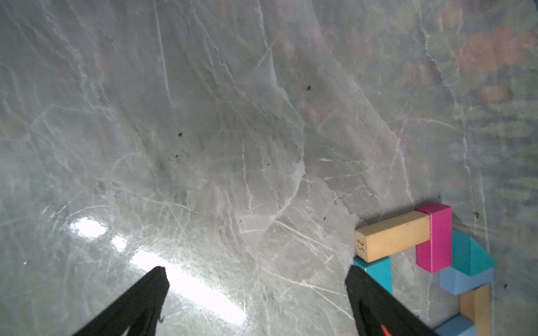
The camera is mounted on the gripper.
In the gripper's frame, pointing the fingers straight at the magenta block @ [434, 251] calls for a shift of 6.8 in to the right and 2.6 in down.
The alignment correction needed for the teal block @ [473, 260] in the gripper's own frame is 8.1 in to the right and 2.7 in down.
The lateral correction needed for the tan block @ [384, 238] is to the right.
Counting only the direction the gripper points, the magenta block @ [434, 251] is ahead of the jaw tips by 2.8 in.
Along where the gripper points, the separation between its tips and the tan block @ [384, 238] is 2.5 in.
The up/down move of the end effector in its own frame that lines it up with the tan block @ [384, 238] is 1.7 in down.
